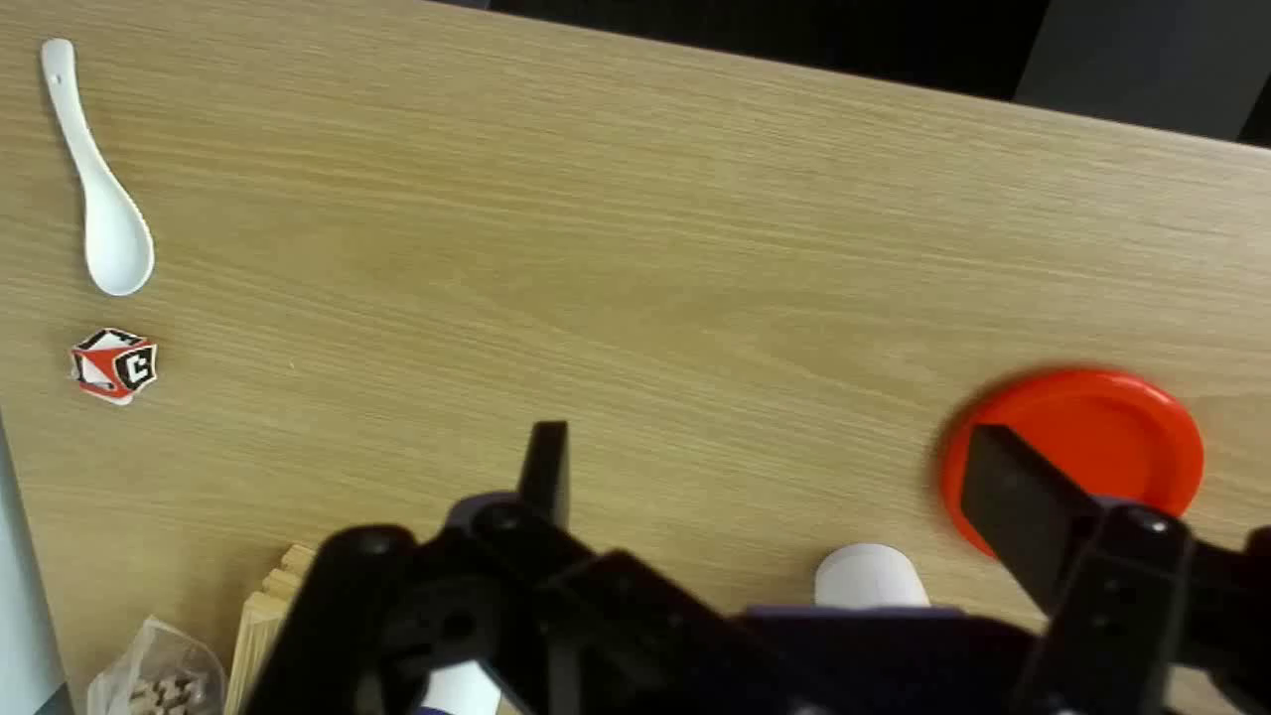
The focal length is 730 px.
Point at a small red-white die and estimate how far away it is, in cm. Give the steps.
Position in the image: (113, 365)
Endpoints: (101, 397), (125, 331)
Apparent span = √((125 - 101)² + (397 - 331)²) = 70 px
Real span ≈ 4.4 cm
Depth = focal length · real span / apparent span = 730 · 4.4 / 70 = 45.9 cm
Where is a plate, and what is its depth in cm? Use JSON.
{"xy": [1121, 437], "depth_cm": 41.3}
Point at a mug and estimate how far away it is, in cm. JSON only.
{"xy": [865, 575], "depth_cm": 43.8}
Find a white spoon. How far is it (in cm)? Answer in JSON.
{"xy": [113, 217], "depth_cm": 43.8}
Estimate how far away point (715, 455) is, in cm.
45.7
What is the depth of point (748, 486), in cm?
46.2
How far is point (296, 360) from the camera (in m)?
0.468
